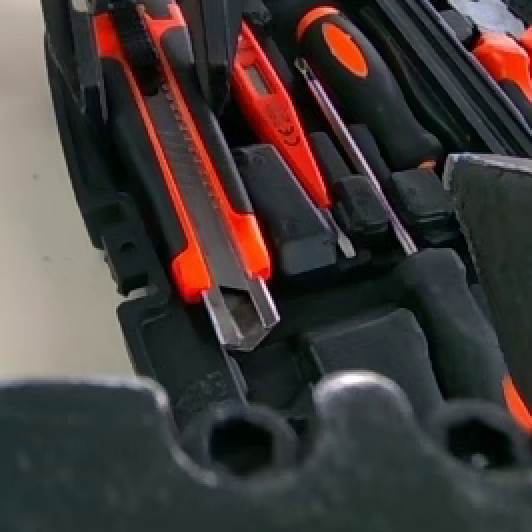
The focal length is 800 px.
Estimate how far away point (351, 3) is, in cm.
32.1
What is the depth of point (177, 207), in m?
0.245
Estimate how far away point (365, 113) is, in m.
0.280
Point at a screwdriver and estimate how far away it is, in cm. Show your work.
Pixel: (339, 51)
Edges: (341, 109), (392, 74)
Size in the image = √((392 − 341)² + (109 − 74)²) = 62 px
True size ≈ 2.2 cm
Distance from the camera = focal length × true size ÷ size in the image = 800 × 2.2 ÷ 62 = 28.4 cm
